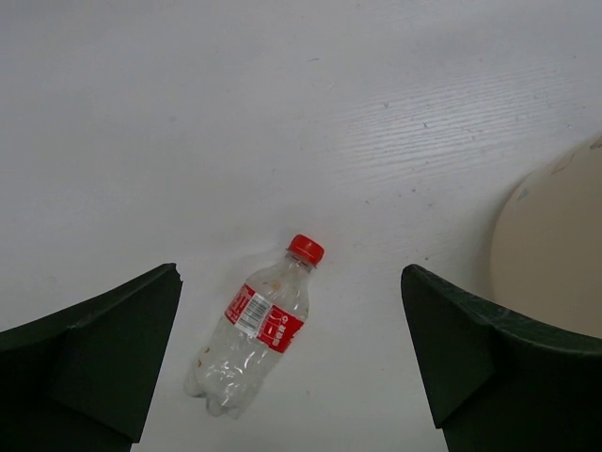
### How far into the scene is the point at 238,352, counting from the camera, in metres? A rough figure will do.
about 0.29 metres

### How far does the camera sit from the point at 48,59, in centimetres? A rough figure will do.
about 38 centimetres

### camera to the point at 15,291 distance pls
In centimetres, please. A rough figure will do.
about 37 centimetres

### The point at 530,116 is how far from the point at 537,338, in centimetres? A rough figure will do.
about 32 centimetres

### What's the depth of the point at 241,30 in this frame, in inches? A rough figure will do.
about 14 inches

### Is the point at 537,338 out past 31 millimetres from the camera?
yes

